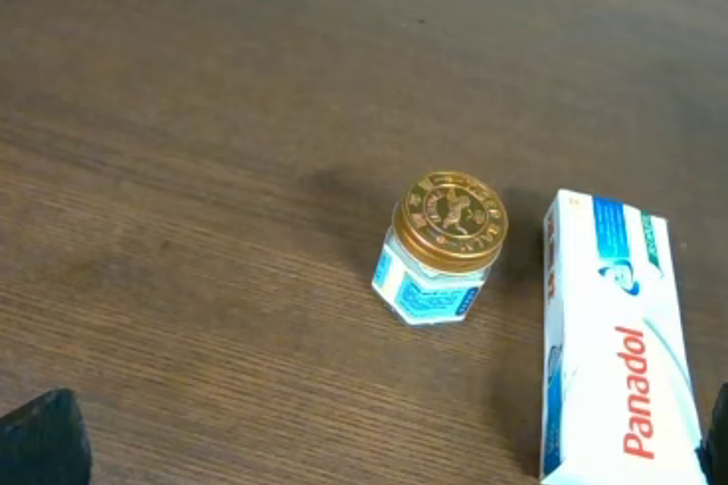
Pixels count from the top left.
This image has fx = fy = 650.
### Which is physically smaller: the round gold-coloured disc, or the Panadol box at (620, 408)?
The round gold-coloured disc

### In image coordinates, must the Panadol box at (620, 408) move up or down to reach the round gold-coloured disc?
Up

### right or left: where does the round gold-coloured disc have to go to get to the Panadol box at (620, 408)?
Right

